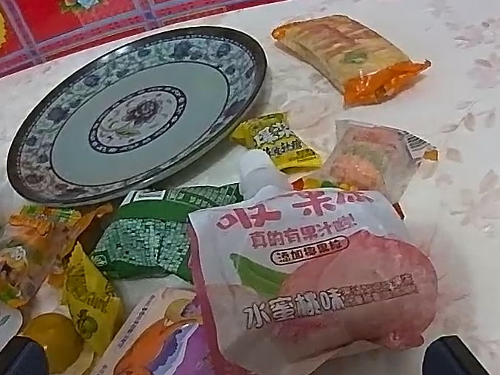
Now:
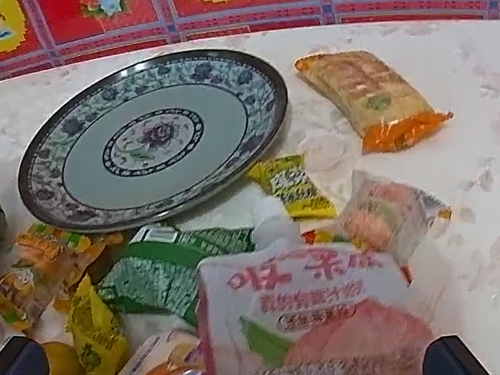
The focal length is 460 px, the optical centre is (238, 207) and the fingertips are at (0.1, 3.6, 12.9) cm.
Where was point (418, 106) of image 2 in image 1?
[395, 57]
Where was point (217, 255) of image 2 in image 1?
[206, 207]
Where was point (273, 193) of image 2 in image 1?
[258, 147]
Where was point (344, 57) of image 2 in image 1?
[319, 22]
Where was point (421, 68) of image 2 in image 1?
[395, 25]
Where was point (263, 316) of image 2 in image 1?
[254, 251]
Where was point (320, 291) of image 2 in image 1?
[311, 226]
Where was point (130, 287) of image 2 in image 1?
[122, 250]
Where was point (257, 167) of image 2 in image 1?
[241, 127]
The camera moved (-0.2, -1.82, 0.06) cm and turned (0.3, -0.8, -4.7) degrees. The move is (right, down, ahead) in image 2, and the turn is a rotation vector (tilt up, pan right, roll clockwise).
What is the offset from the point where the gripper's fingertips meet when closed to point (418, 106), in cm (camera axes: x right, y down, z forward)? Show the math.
Same point in image 1: (395, 57)
Lens distortion: too large to triangulate
Depth: about 22.4 cm
Right of the camera: about 9.4 cm
Down from the camera: about -5.3 cm
From the fingertips = (right, down, depth) - fingertips = (9.4, -5.3, 22.4) - (0.1, 3.6, 12.9) = (9.3, -8.9, 9.5) cm
Between the fingers? no
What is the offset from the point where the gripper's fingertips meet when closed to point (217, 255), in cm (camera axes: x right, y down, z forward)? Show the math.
Same point in image 1: (206, 207)
Lens distortion: small
Without the rotation = (206, 207) rotated by (-0.3, 0.8, 4.7) degrees = (212, 207)
Shift in y = 207 - 255 = -48 px
Pixels from centre = 207 - 207 = 0 px
Depth = (focal length * move down - pixels from centre * move ahead) / shift = (460 * (-1.82) - 0 * 0.06) / (-48) = (-837.2 - 0) / (-48) = -837.2 / (-48) = 17.4 cm
Right of the camera = (x - centre x) * depth / focal length = (217 - 238) * 17.4 / 460 = -0.8 cm
Down from the camera = (y - centre y) * depth / focal length = (255 - 207) * 17.4 / 460 = 1.8 cm
From the fingertips = (right, down, depth) - fingertips = (-0.8, 1.8, 17.4) - (0.1, 3.6, 12.9) = (-0.9, -1.8, 4.5) cm
Between the fingers? no
